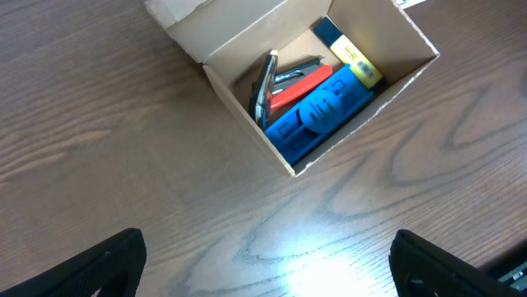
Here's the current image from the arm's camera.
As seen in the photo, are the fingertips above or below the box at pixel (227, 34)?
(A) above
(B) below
(B) below
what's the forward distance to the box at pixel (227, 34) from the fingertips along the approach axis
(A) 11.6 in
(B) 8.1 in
(B) 8.1 in
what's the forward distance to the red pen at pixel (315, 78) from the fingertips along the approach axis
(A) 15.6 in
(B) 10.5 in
(B) 10.5 in
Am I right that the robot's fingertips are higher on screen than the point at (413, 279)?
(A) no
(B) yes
(B) yes
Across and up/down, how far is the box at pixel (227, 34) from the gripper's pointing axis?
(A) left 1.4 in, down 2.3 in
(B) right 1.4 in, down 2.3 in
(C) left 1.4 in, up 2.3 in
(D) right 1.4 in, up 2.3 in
(C) left 1.4 in, up 2.3 in
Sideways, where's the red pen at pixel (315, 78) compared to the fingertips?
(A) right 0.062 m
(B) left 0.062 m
(A) right 0.062 m
